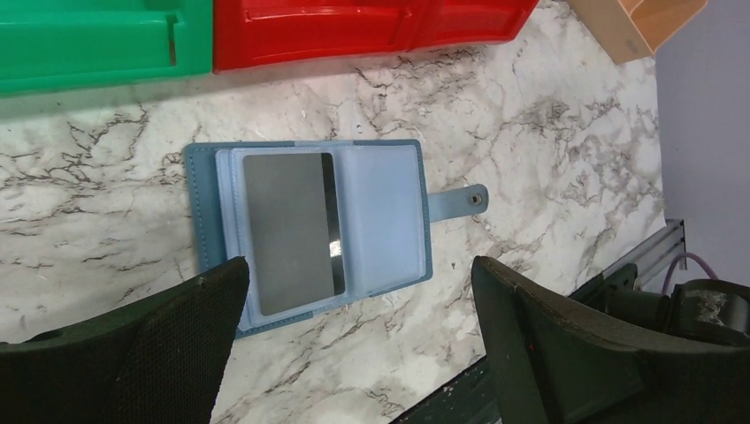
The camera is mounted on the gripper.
### Tell me the actual length of the dark grey card located at [290, 185]. (in centimetres) Digits only.
8.5

### Along the viewing direction, how far away is the dark grey card located at [290, 185] (centimetres)? Digits only.
21.2

### Estimate how far the dark grey card located at [290, 185] lies from the blue card holder located at [389, 209] in the physical scene. (in centimetres) Digits only.
7.3

